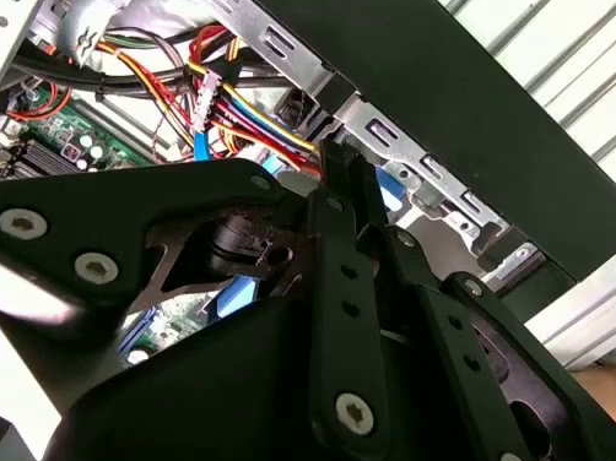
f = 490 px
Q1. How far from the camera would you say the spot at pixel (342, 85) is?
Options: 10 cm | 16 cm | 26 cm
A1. 16 cm

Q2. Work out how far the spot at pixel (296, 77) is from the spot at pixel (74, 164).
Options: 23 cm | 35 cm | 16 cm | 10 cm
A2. 23 cm

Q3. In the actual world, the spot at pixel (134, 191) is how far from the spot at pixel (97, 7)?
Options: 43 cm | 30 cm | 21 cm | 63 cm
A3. 21 cm

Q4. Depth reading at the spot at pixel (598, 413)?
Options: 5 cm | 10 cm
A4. 10 cm

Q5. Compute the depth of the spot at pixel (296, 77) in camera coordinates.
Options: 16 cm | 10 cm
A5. 16 cm

